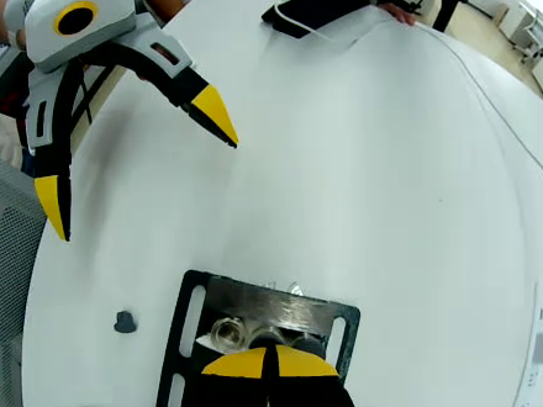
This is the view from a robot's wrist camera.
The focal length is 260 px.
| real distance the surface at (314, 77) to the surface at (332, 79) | 2.1 cm |
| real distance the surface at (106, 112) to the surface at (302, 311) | 29.8 cm |
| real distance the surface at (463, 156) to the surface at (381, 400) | 26.5 cm |
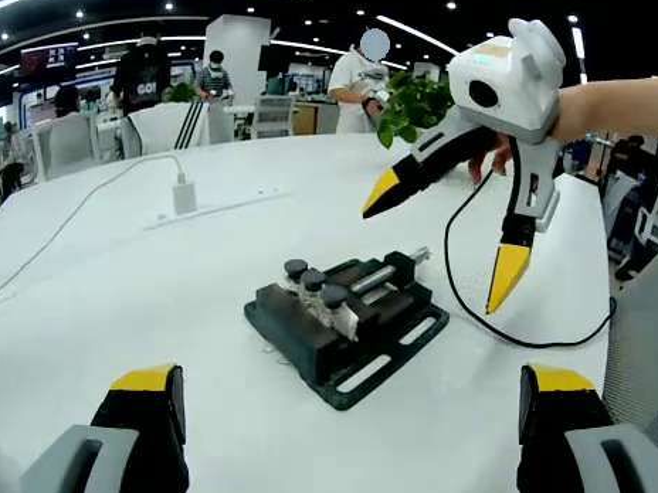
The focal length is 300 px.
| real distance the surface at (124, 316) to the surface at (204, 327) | 9.4 cm |
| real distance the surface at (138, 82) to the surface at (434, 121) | 230.5 cm |
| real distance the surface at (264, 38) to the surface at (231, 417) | 641.4 cm |
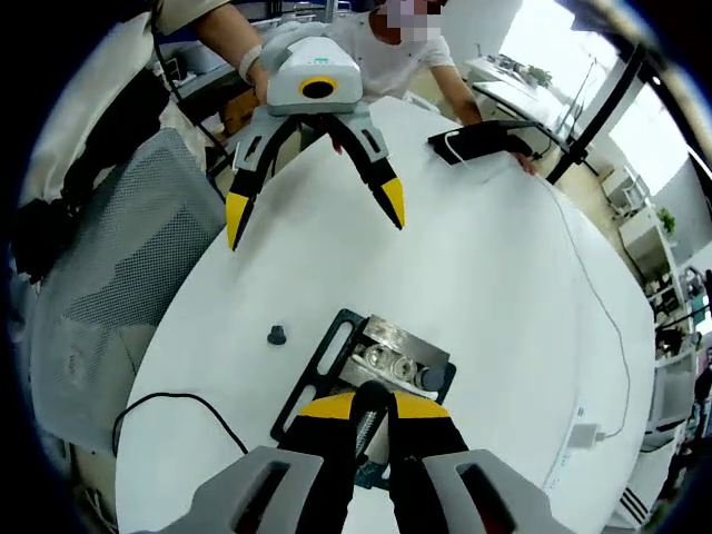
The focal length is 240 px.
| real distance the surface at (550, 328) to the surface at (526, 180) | 32.8 cm |
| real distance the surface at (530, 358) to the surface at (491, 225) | 20.2 cm |
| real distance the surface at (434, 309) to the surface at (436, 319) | 1.2 cm |
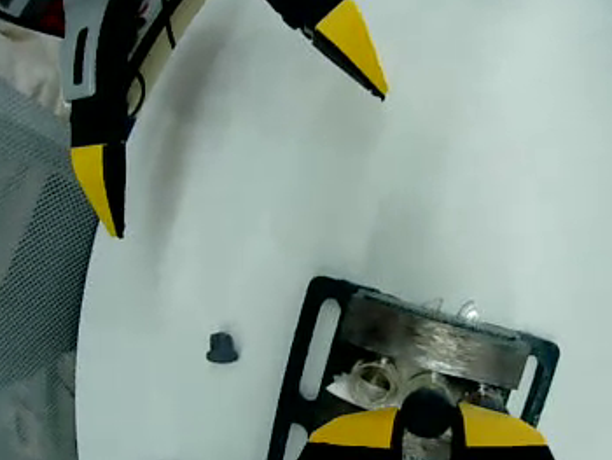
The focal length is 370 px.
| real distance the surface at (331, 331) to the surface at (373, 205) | 7.1 cm |
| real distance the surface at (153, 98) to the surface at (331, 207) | 17.5 cm |
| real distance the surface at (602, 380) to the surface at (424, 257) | 12.6 cm |
